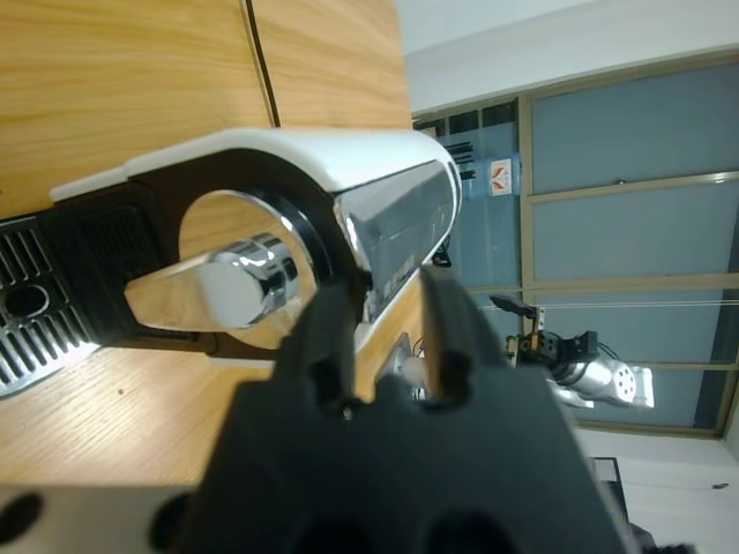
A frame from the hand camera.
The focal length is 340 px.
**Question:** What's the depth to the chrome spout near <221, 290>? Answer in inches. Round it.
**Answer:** 5

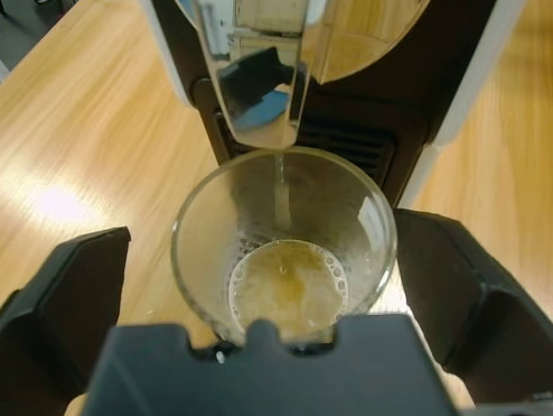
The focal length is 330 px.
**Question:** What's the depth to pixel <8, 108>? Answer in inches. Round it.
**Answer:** 13

